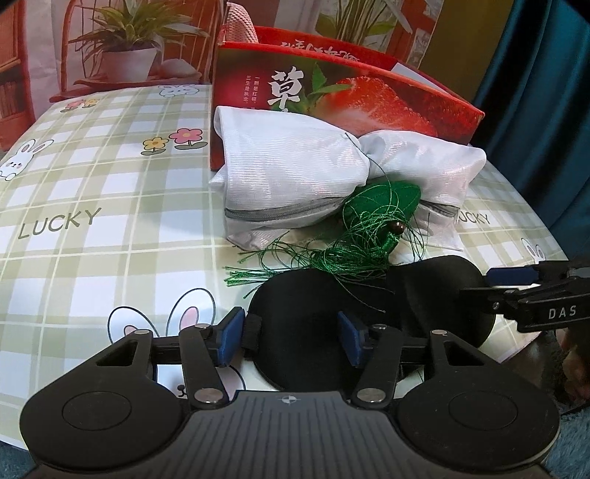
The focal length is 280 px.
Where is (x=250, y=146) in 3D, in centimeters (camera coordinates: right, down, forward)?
(-2.5, -6.4, 16.5)

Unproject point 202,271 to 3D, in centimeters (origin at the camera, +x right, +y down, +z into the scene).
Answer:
(-5.8, 1.6, 17.7)

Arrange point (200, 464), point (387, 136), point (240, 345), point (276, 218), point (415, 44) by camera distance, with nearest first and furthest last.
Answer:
point (200, 464)
point (240, 345)
point (276, 218)
point (387, 136)
point (415, 44)

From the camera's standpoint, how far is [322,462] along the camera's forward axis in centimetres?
3.9

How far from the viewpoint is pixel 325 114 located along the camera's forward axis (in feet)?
0.729

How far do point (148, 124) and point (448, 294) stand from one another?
36.5cm

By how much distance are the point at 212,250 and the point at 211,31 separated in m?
0.530

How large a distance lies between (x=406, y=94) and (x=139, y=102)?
0.372m

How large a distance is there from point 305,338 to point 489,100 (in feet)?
2.924

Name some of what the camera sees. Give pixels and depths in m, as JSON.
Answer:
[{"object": "counter", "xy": [92, 258], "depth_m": 0.162}]

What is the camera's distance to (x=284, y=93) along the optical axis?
20.2 centimetres

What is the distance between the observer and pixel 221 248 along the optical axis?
193mm

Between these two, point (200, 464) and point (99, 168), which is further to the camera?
point (99, 168)

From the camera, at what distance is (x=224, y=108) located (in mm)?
192

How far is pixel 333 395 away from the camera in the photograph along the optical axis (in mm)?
60

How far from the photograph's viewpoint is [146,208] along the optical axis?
203mm

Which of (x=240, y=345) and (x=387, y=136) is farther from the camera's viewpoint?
(x=387, y=136)

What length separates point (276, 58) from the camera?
176mm
